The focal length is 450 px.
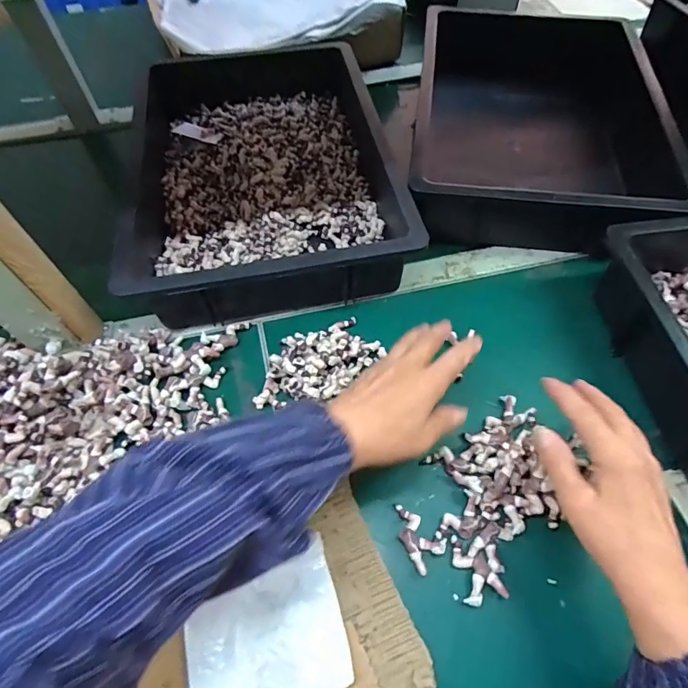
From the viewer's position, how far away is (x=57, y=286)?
1.413ft

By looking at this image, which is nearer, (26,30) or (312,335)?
(312,335)

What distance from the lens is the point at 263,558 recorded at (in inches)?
10.57

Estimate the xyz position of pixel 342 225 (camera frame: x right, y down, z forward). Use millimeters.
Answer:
(-2, -150, 570)

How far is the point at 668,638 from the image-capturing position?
0.867 feet

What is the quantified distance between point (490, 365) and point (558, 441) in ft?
0.47

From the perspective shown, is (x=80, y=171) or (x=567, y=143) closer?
(x=567, y=143)

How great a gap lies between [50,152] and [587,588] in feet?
2.84

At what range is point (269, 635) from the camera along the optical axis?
352 mm

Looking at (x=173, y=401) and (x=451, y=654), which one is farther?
(x=173, y=401)

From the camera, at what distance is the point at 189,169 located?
0.60m

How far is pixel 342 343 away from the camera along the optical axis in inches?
18.77

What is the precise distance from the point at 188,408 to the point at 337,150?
0.40 meters

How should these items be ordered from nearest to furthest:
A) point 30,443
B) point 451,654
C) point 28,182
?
point 451,654 → point 30,443 → point 28,182

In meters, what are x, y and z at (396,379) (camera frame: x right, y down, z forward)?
(0.040, 0.027, 0.345)

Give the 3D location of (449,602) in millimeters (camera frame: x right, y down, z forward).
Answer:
(86, 210, 366)

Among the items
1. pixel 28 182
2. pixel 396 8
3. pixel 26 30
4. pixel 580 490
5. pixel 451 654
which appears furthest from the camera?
pixel 396 8

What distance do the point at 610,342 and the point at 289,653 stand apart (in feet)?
1.39

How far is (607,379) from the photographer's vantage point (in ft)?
1.53

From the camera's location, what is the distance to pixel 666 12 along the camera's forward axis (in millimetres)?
709

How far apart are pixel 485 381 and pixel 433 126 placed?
16.91 inches

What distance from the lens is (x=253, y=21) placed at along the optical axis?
2.714 feet

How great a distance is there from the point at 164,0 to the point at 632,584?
3.817 ft
